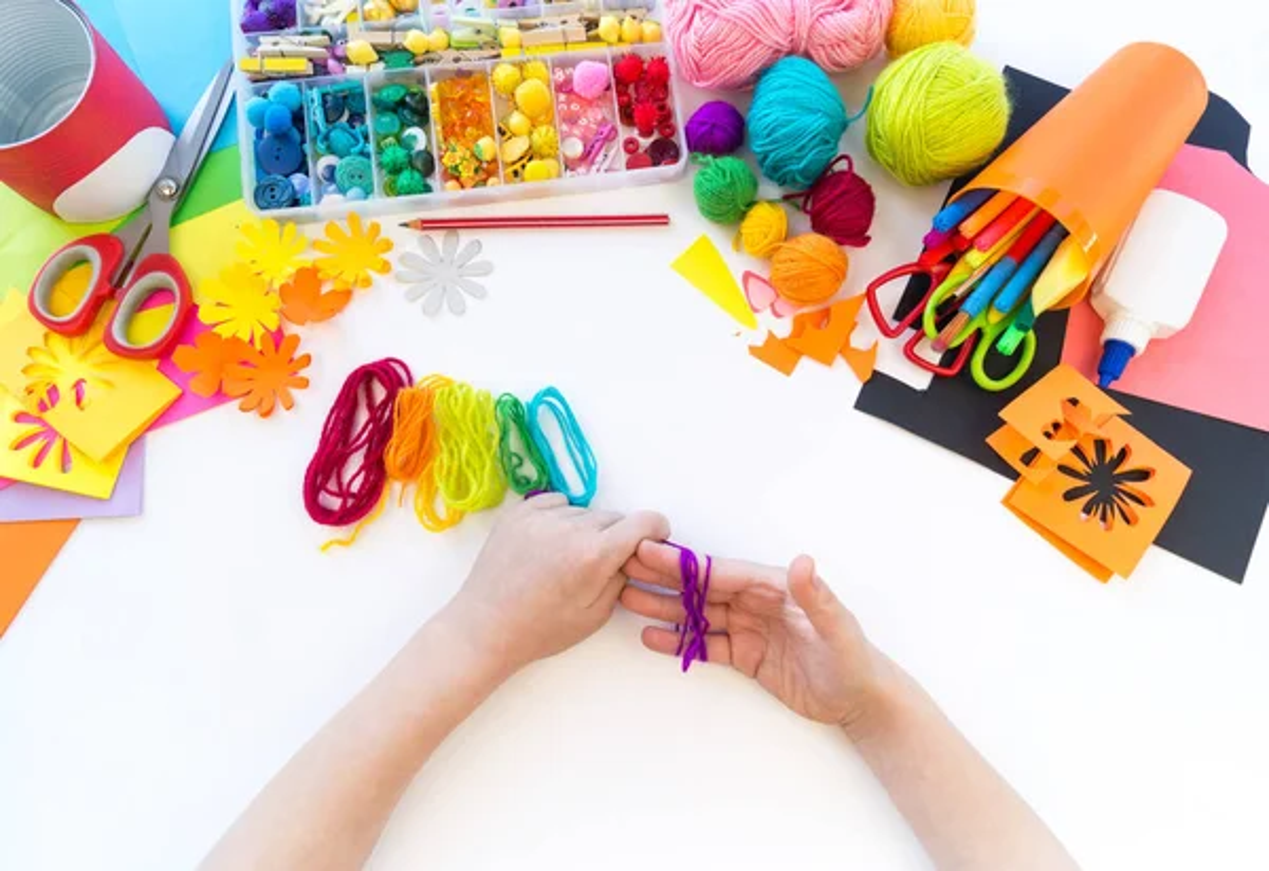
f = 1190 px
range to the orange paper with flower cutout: 73.9 cm.
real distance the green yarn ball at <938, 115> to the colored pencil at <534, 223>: 26.1 cm.
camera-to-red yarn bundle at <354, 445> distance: 73.1 cm.
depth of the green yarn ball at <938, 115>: 71.8 cm.
